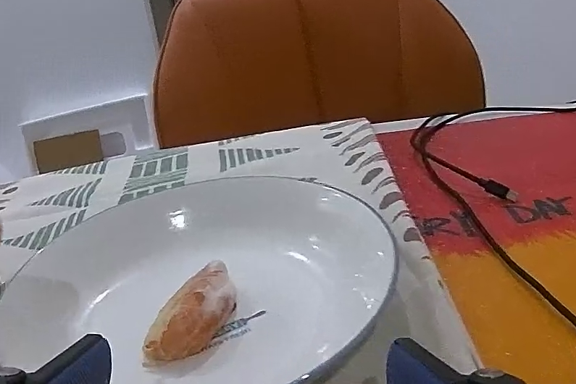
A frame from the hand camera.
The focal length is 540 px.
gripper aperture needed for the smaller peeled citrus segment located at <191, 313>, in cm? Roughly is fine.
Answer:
Approx. 3 centimetres.
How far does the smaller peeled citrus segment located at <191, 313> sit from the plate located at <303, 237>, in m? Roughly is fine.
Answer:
Approx. 0.08 metres.
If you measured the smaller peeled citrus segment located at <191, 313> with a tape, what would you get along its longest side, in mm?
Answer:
Approx. 63 millimetres.
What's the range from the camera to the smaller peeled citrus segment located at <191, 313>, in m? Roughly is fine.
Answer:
Approx. 0.26 metres.
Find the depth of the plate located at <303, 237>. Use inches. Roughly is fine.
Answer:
Approx. 12 inches.
